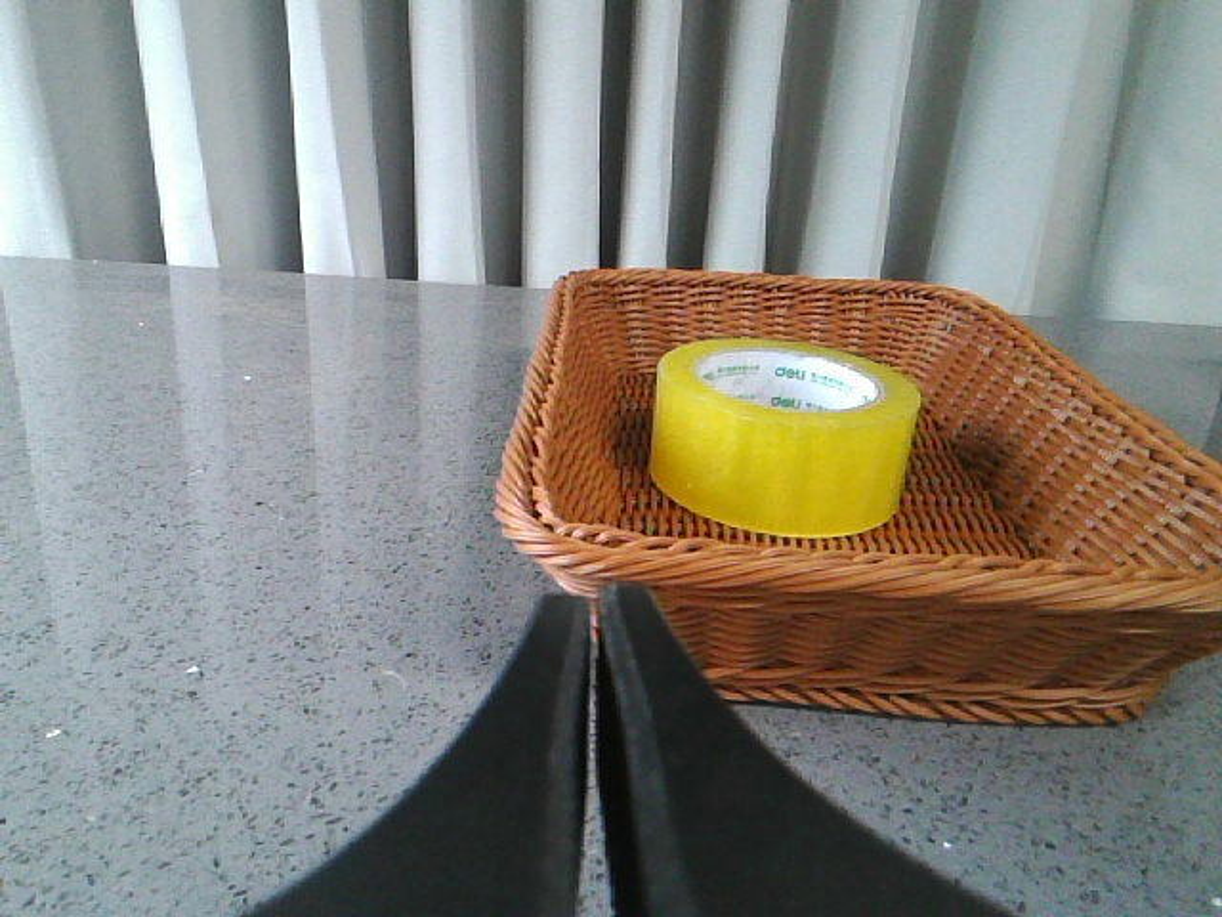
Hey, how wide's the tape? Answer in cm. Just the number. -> 10.4
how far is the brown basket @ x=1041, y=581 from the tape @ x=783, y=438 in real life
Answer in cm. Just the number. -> 12.2
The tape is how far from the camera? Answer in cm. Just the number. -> 35.5
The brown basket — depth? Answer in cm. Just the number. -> 24.7
